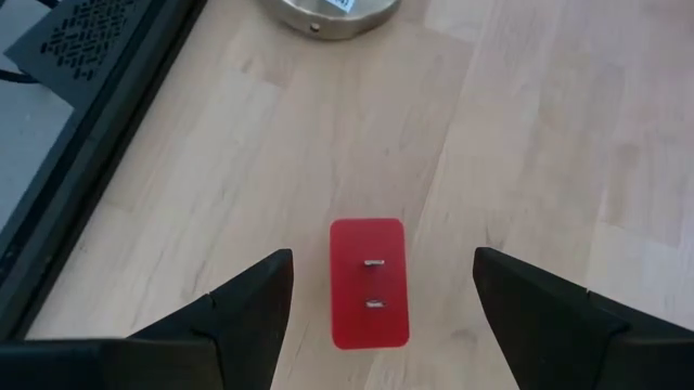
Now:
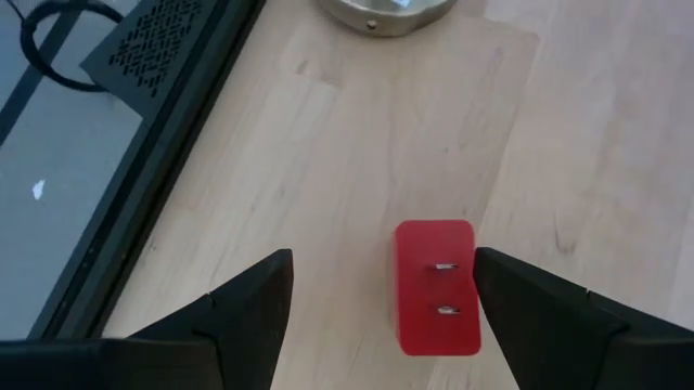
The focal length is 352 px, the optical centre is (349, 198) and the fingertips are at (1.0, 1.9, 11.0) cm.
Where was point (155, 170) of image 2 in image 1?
[85, 168]
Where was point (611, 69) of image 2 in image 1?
[537, 79]
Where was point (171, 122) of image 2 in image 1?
[104, 118]
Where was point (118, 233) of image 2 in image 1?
[42, 235]
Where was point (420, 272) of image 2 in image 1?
[352, 268]
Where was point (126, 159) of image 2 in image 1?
[53, 156]
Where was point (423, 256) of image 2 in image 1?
[355, 253]
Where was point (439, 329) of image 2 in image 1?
[368, 323]
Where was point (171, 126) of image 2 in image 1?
[103, 122]
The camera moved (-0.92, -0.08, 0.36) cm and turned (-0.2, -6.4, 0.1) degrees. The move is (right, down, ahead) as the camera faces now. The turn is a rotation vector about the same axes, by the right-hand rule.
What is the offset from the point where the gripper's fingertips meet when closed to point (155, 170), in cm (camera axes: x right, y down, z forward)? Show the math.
Match in image 1: (85, 168)
Lens distortion: small, but the parallax is too slight for a reliable depth
Estimated depth ≈ 17.8 cm
Right of the camera = (x − centre x) × depth ÷ focal length = (155 − 349) × 17.8 ÷ 352 = -9.8 cm
Down from the camera = (y − centre y) × depth ÷ focal length = (170 − 198) × 17.8 ÷ 352 = -1.4 cm
Offset = (right, down, depth) − fingertips = (-9.8, -1.4, 17.8) − (1.0, 1.9, 11.0) = (-10.8, -3.3, 6.8) cm
Would the fingertips close on that exact spot? no
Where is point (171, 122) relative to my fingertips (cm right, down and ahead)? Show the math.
Match in image 1: (104, 118)
Lens distortion: small, but the parallax is too slight for a reliable depth
Estimated depth ≈ 18.1 cm
Right of the camera = (x − centre x) × depth ÷ focal length = (171 − 349) × 18.1 ÷ 352 = -9.2 cm
Down from the camera = (y − centre y) × depth ÷ focal length = (122 − 198) × 18.1 ÷ 352 = -3.9 cm
Offset = (right, down, depth) − fingertips = (-9.2, -3.9, 18.1) − (1.0, 1.9, 11.0) = (-10.2, -5.8, 7.1) cm
Would the fingertips close on that exact spot? no
